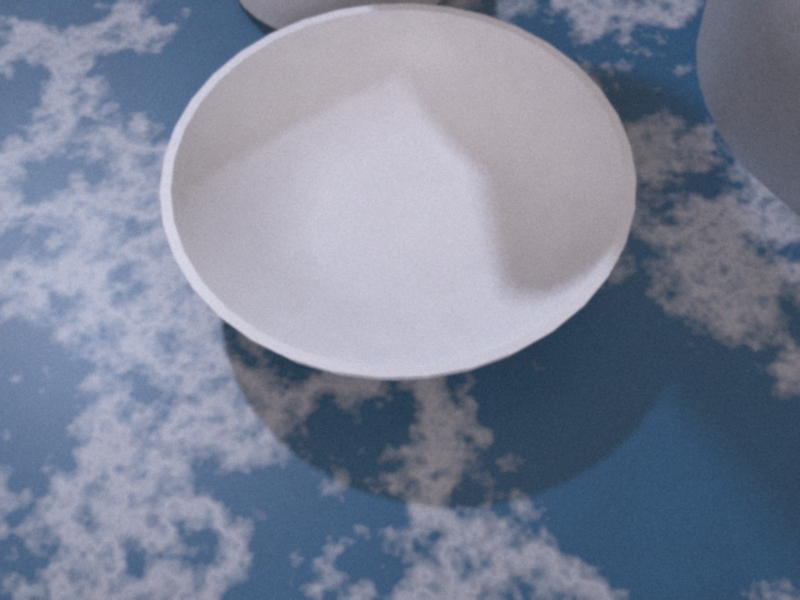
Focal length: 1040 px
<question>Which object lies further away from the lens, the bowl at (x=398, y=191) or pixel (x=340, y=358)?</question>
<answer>The bowl at (x=398, y=191) sits farther back.</answer>
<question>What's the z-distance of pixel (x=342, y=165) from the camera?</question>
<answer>Estimated at 33.5 centimetres.</answer>
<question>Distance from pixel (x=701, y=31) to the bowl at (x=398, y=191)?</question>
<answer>Around 12.3 centimetres, point to point.</answer>
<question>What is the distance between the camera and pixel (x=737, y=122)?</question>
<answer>Roughly 33.1 centimetres from the viewpoint.</answer>
